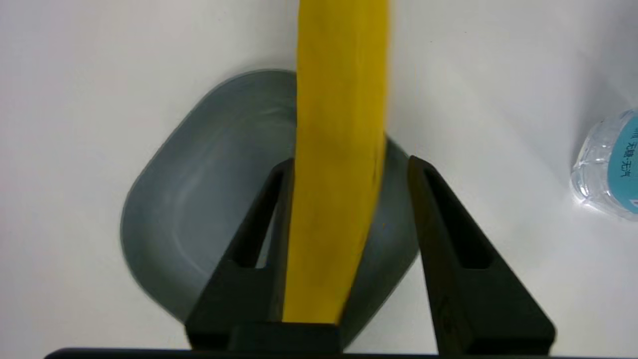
[INFO] the dish at x=199, y=189 depth estimate: 183 mm
[INFO] depth to the banana at x=338, y=99: 147 mm
[INFO] pixel x=352, y=226 distance from lens: 152 mm
[INFO] depth reading for pixel x=564, y=134: 197 mm
[INFO] pixel x=187, y=63 z distance from camera: 185 mm
[INFO] pixel x=191, y=30 depth from viewpoint: 185 mm
[INFO] estimated depth of pixel x=507, y=97: 195 mm
[INFO] camera-to-pixel x=33, y=125 distance: 179 mm
